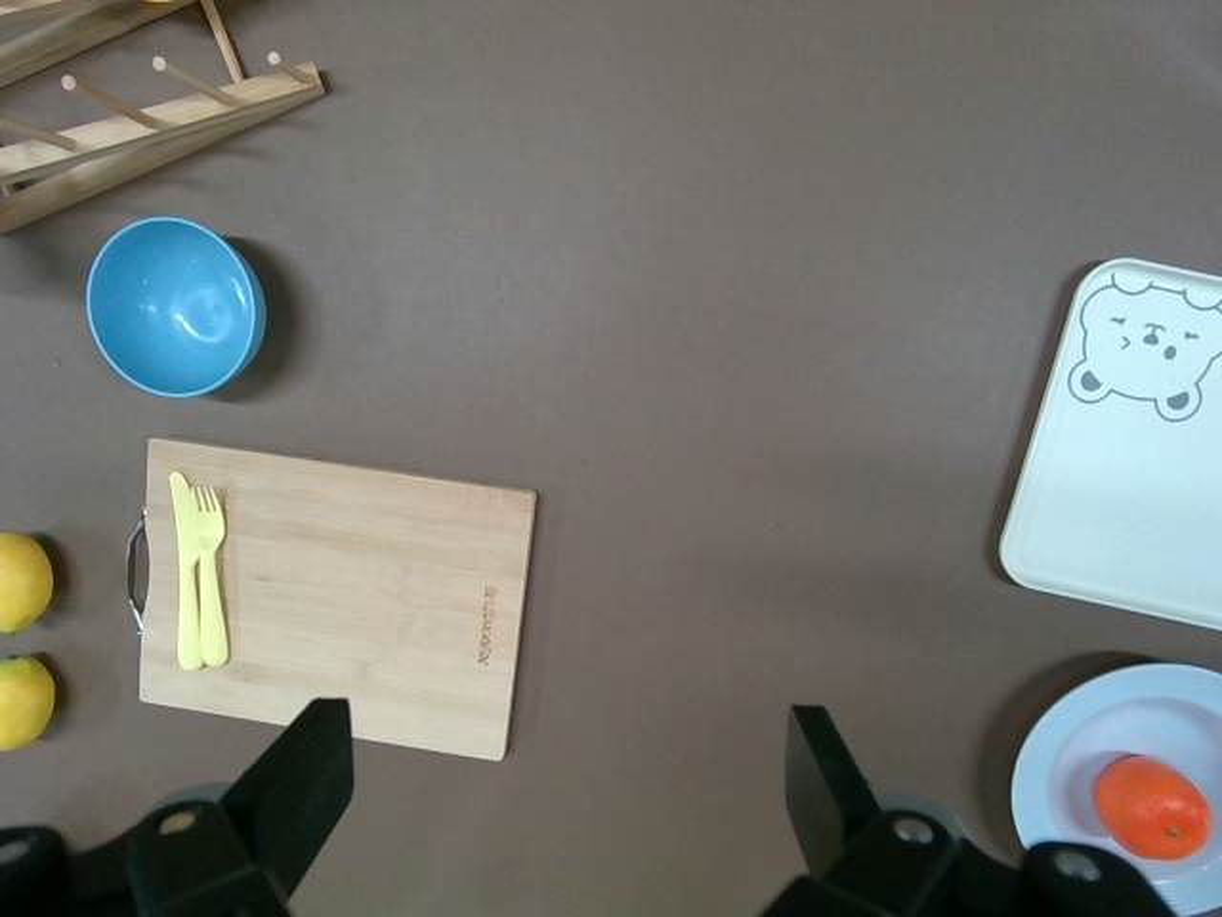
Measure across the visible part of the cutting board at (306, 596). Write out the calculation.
Physical span ≈ 32.5 cm
Edges: (149, 574), (519, 626)
Apparent span = √((519 − 149)² + (626 − 574)²) = 374 px
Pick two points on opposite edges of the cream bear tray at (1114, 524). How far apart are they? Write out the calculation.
Physical span ≈ 27.0 cm
Edges: (1106, 605), (1177, 270)
Apparent span = √((1177 − 1106)² + (605 − 270)²) = 342 px
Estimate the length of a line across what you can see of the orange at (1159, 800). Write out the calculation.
Physical span ≈ 7.4 cm
Edges: (1118, 842), (1183, 777)
Apparent span = √((1183 − 1118)² + (842 − 777)²) = 92 px
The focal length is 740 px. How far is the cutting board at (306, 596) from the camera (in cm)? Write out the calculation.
Depth = focal length × physical span ÷ apparent span = 740 × 32.5 ÷ 374 = 64.3 cm
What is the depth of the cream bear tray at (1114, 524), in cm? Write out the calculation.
Depth = focal length × physical span ÷ apparent span = 740 × 27.0 ÷ 342 = 58.4 cm
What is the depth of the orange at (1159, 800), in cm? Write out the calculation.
Depth = focal length × physical span ÷ apparent span = 740 × 7.4 ÷ 92 = 59.5 cm
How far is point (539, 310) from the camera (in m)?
0.598
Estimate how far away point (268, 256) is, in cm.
60.3
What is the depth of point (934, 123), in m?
0.564
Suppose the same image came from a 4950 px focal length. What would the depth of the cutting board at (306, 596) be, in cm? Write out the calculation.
Depth = focal length × physical span ÷ apparent span = 4950 × 32.5 ÷ 374 = 430.1 cm
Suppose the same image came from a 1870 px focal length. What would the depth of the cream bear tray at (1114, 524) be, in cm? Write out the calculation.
Depth = focal length × physical span ÷ apparent span = 1870 × 27.0 ÷ 342 = 147.6 cm
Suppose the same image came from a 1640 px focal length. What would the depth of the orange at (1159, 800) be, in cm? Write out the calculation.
Depth = focal length × physical span ÷ apparent span = 1640 × 7.4 ÷ 92 = 131.9 cm
